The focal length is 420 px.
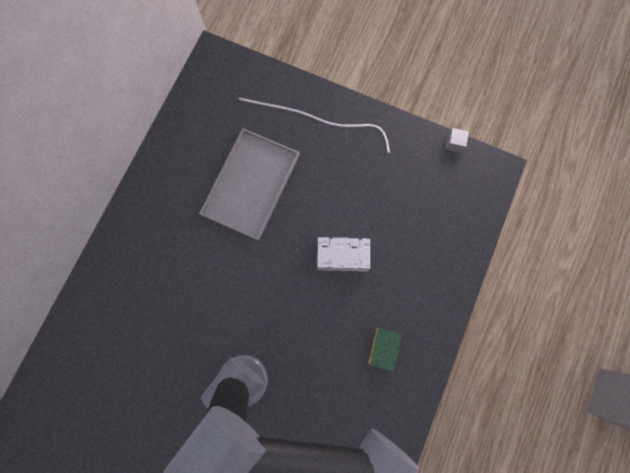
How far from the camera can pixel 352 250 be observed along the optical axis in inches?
40.23

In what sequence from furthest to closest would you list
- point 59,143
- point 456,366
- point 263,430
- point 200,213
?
point 456,366 > point 200,213 > point 263,430 > point 59,143

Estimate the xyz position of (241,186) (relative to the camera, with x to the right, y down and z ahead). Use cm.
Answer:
(-19.4, -13.2, 111.5)

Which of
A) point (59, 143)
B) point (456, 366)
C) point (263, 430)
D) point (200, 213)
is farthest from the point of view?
point (456, 366)

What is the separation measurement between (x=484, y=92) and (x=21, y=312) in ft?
7.235

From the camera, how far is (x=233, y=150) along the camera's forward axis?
1.123 metres

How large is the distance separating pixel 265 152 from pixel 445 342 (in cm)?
67.7

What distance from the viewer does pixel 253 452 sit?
0.516 metres

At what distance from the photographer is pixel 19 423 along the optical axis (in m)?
1.005

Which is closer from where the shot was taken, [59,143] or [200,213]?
[59,143]

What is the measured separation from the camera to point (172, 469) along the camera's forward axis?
0.517 meters

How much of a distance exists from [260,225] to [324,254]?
19.6cm

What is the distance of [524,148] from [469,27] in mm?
734

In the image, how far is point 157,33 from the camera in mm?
1010

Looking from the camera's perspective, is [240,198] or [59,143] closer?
[59,143]

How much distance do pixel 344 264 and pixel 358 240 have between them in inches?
2.70

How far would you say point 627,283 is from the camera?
6.639ft

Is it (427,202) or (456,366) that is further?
(456,366)

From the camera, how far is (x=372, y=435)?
645 mm

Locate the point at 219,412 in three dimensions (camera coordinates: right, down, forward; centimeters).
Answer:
(-12.6, 23.1, 55.4)

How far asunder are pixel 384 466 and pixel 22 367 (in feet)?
3.016

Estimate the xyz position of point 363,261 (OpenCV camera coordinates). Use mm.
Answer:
(118, 61, 1017)

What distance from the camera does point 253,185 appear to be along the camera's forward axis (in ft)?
3.661
